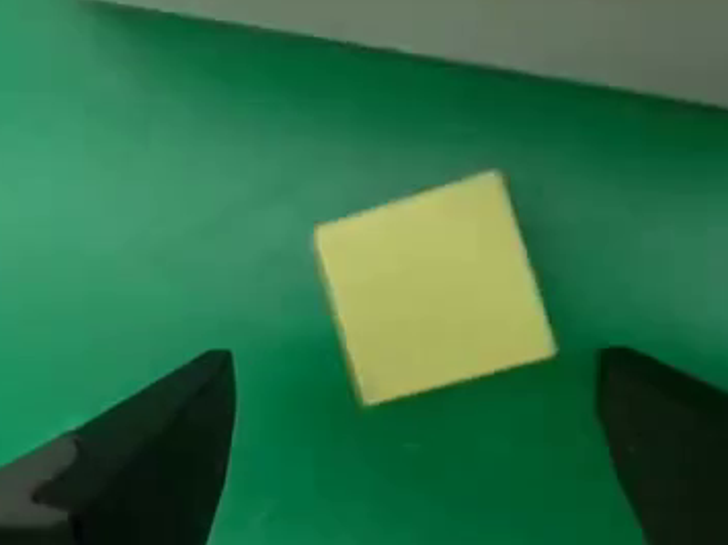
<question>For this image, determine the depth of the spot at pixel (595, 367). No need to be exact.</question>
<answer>0.11 metres</answer>
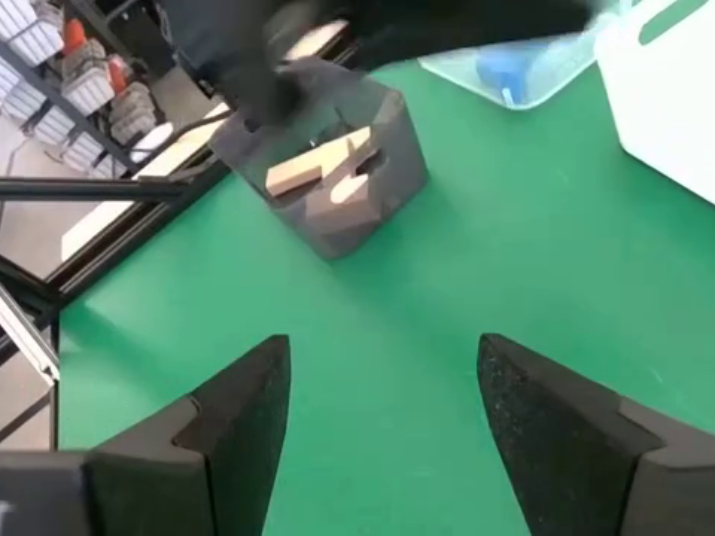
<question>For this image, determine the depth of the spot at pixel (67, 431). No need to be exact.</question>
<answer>0.48 metres</answer>
